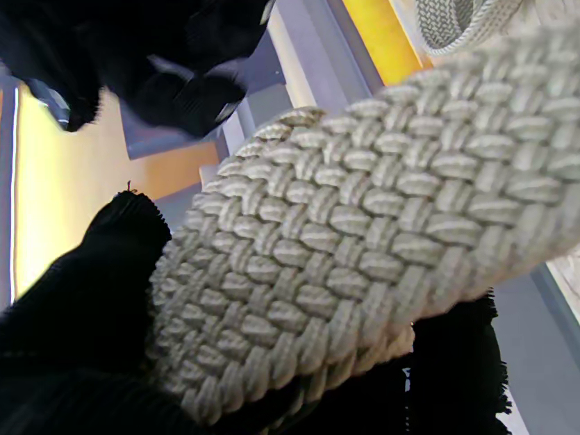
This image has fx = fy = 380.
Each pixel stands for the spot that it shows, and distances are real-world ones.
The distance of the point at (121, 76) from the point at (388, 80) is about 426 mm.
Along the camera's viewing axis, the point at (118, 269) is 72 mm out.
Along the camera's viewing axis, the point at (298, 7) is 583 mm out.
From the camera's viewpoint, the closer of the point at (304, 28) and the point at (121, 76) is the point at (121, 76).
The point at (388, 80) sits 516 mm from the camera.
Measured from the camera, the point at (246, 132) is 525 mm away.
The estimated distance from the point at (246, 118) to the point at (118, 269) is 485 mm.
